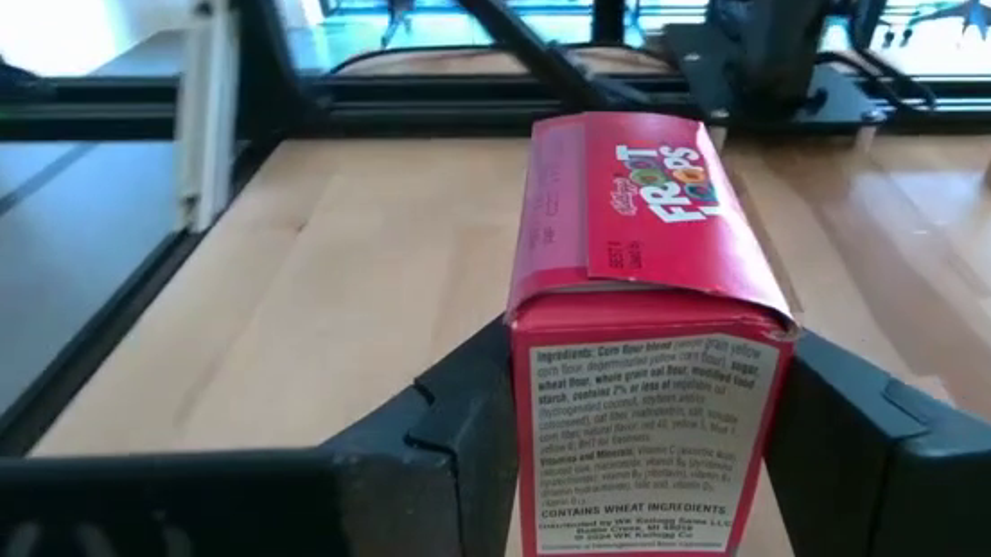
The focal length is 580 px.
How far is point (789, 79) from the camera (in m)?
0.403
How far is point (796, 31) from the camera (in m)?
0.380
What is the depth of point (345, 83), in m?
0.439
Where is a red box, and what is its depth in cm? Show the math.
Position in the image: (656, 331)
Opposite edges: (512, 335), (796, 335)
Size in the image = 796 - 512 = 284 px
Actual size ~ 4.0 cm
Depth = focal length * actual size / size in the image = 580 * 4.0 / 284 = 8.2 cm
